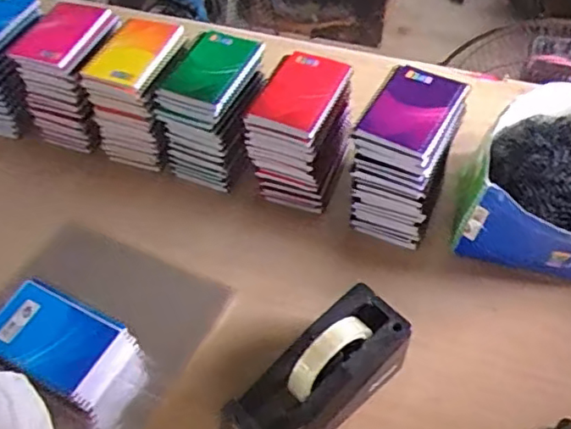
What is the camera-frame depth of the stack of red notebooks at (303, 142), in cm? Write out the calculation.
Opposite edges: (297, 51), (297, 209)
Real size parallel to the image plane ≈ 20.6 cm
Size in the image = 209 − 51 = 158 px
Focal length ≈ 590 px
Depth = focal length × real size / size in the image = 590 × 20.6 / 158 = 76.9 cm
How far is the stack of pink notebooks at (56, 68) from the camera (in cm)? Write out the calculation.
Opposite edges: (67, 2), (67, 149)
Real size parallel to the image plane ≈ 21.0 cm
Size in the image = 149 − 2 = 147 px
Depth = focal length × real size / size in the image = 590 × 21.0 / 147 = 84.3 cm
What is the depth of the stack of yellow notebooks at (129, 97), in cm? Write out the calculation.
Opposite edges: (138, 19), (114, 161)
Real size parallel to the image plane ≈ 20.2 cm
Size in the image = √((138 − 114)² + (161 − 19)²) = 144 px
Depth = focal length × real size / size in the image = 590 × 20.2 / 144 = 82.8 cm
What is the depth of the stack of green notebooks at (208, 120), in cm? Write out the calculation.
Opposite edges: (220, 32), (187, 180)
Real size parallel to the image plane ≈ 20.6 cm
Size in the image = √((220 − 187)² + (180 − 32)²) = 152 px
Depth = focal length × real size / size in the image = 590 × 20.6 / 152 = 80.0 cm
